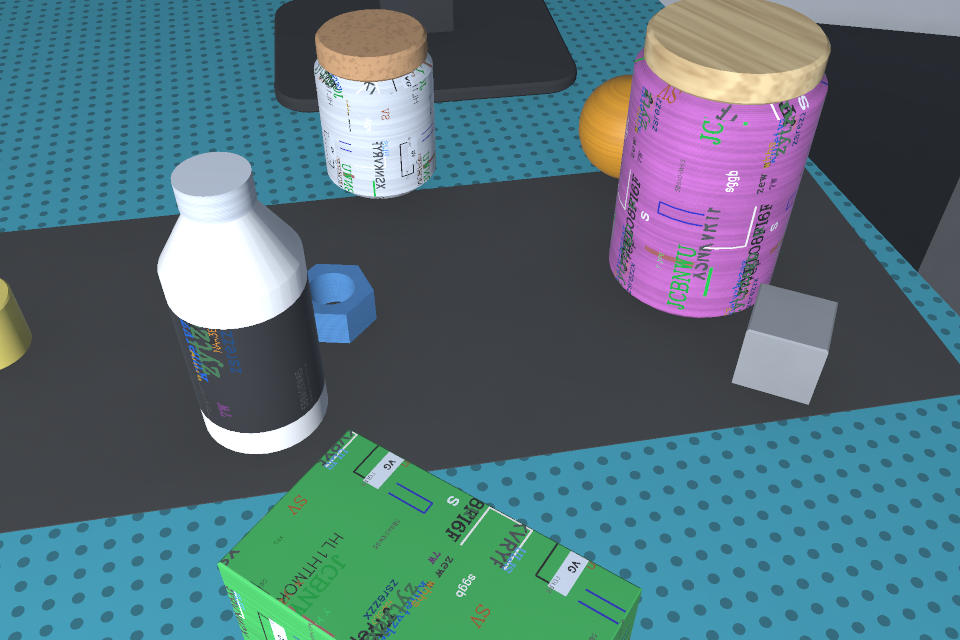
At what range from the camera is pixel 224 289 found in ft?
1.15

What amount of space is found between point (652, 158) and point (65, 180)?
0.37 m

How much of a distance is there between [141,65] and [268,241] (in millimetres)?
402

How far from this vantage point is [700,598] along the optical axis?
1.190 ft

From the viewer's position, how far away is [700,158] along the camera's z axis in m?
0.41

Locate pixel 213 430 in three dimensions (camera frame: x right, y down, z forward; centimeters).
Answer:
(-12.2, 5.1, 41.3)

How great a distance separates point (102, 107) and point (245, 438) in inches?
13.64

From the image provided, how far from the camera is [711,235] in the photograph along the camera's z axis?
1.431ft

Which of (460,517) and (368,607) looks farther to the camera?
(460,517)

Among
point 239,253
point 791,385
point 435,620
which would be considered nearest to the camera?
point 435,620

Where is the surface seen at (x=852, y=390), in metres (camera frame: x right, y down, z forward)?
(0.183, 0.035, 0.444)

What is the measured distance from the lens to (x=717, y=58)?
0.39 meters

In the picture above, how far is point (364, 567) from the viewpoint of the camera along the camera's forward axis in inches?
11.41

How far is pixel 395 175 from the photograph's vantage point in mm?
541

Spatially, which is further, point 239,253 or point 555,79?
point 555,79

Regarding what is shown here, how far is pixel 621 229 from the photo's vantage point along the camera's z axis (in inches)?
18.65

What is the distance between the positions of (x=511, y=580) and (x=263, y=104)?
455mm
